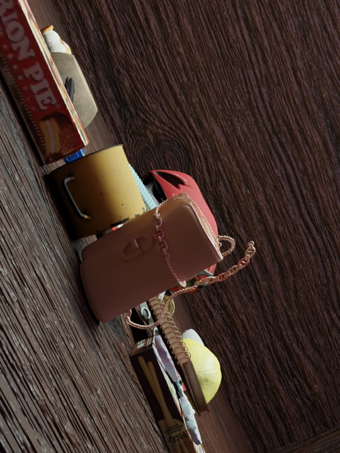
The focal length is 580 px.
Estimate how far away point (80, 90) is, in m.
1.083
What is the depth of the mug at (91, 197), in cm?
72.8
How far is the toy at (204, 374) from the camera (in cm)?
110.7
